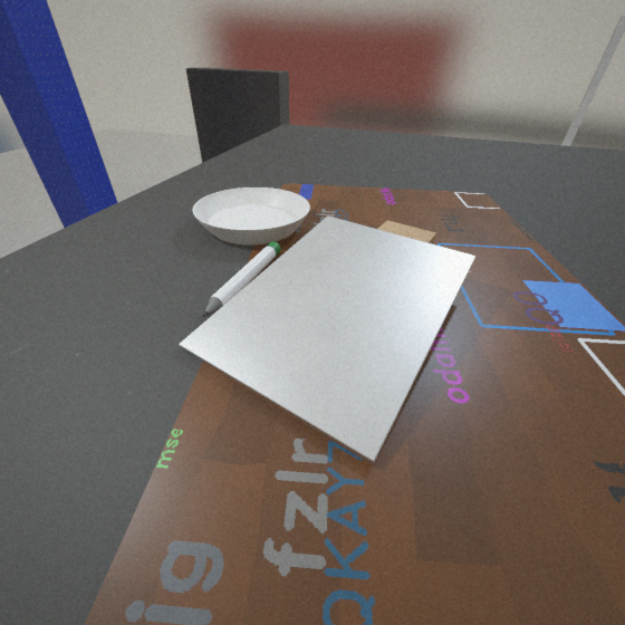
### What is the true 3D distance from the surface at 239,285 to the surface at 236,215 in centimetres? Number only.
17.1

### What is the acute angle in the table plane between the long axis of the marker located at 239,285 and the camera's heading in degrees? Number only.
20

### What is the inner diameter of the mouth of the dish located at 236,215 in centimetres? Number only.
13.9

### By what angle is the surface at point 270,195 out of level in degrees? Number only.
59

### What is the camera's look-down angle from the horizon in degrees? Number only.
39

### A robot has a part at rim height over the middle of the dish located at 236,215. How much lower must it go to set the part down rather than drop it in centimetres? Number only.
2.0

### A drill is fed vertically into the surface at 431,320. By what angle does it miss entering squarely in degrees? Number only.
8

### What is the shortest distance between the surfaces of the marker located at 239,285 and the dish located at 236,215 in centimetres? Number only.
1.1

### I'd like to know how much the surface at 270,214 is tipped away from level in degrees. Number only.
0

